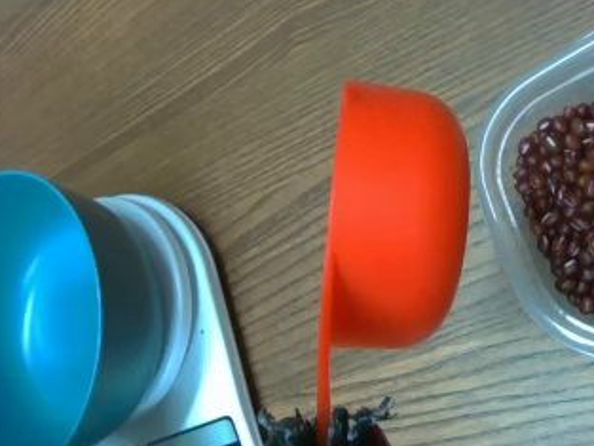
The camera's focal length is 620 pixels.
[request] I'd like to know the distance between the spot at pixel (137, 433) and the spot at pixel (44, 393). Measure in cm. A rough figure will do.
[reply] around 7cm
[request] Does the spot at pixel (587, 374) sit beyond the 60cm mark from the camera? Write 1 for yes and 0 for no.
[reply] 0
[request] Could you figure out which of the spot at pixel (238, 111) and the spot at pixel (90, 167) is farther away?
[reply] the spot at pixel (90, 167)
